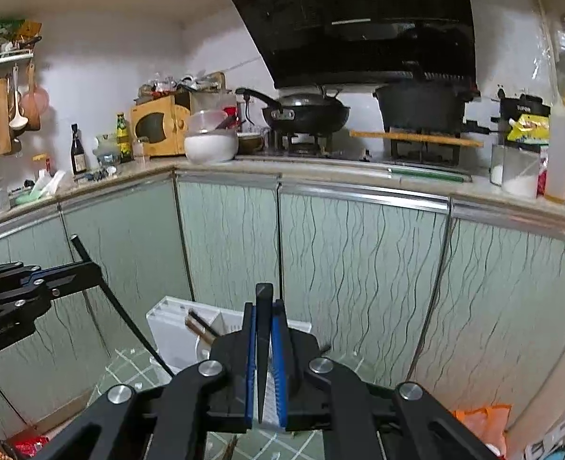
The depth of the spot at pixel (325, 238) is 74.6 cm.
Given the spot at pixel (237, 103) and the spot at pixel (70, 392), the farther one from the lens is the spot at pixel (237, 103).
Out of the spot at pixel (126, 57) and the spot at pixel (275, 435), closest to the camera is the spot at pixel (275, 435).
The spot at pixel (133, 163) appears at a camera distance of 119.9 cm.
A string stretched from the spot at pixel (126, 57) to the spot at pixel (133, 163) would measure 64.0 cm.
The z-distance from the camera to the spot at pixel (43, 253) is 61.9 cm.
